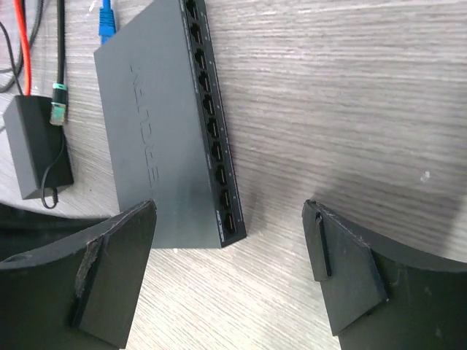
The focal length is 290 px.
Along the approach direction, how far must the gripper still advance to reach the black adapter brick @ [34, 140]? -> The black adapter brick @ [34, 140] lies ahead of the gripper tips, along the gripper axis, by 138 mm.
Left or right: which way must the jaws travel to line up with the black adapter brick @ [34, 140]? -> With the gripper as reference, the black adapter brick @ [34, 140] sits to the left.
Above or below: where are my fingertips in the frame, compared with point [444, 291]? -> In the frame, the fingertips are above point [444, 291].
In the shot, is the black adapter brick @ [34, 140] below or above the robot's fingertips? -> In the shot, the black adapter brick @ [34, 140] is above the robot's fingertips.
